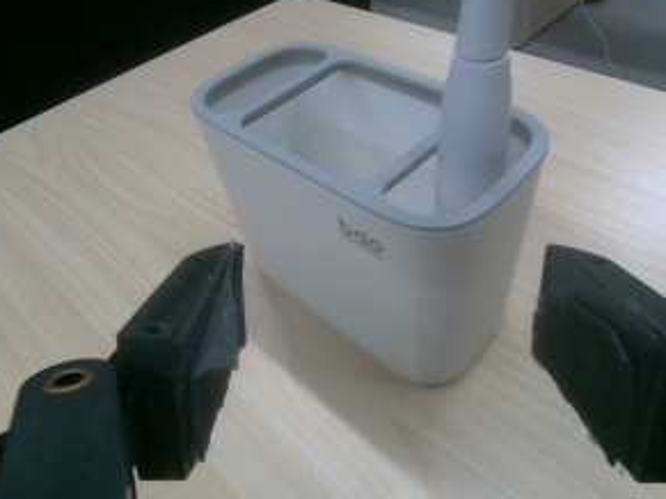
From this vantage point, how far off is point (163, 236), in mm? It's roughly 335 mm from the lens.
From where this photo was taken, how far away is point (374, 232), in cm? Estimated at 16.9 cm.
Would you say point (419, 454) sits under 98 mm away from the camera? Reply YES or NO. NO
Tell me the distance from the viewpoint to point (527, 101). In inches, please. Its depth is about 15.4 in.
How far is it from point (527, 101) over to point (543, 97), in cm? About 1.5 cm.
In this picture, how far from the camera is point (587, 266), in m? Roughly 0.085 m.
